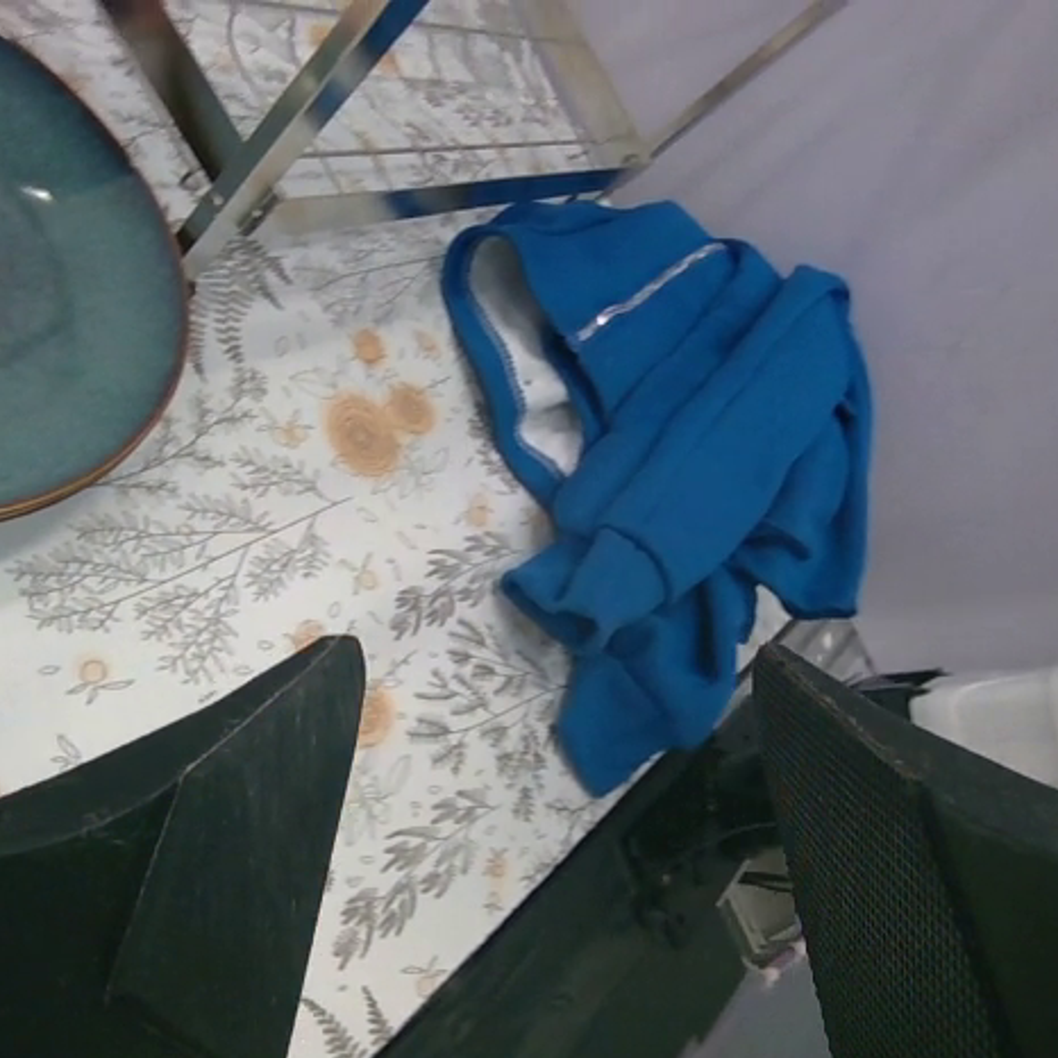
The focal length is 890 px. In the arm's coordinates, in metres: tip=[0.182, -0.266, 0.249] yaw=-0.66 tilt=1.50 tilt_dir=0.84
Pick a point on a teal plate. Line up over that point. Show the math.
Teal plate: pixel (19, 296)
Spot straight below the gripper: (29, 879)
Offset right in the picture ≈ -0.076 m
Offset up in the picture ≈ 0.186 m
Picture right, in the arm's axes = (cos(yaw), sin(yaw)) = (cos(-0.66), sin(-0.66)) = (0.790, -0.613)
Picture up, in the arm's axes = (-sin(yaw), cos(yaw)) = (0.613, 0.790)
Move = offset right × picture right + offset up × picture up = -0.076 × (0.790, -0.613) + 0.186 × (0.613, 0.790) = (0.054, 0.194) m
New position = tip + move = (0.182, -0.266) + (0.054, 0.194) = (0.236, -0.072) m
Distance to move = √(0.054² + 0.194²) = 0.201 m
Lined up before the move (within 0.02 m)? 0.201 ≥ 0.02, so no
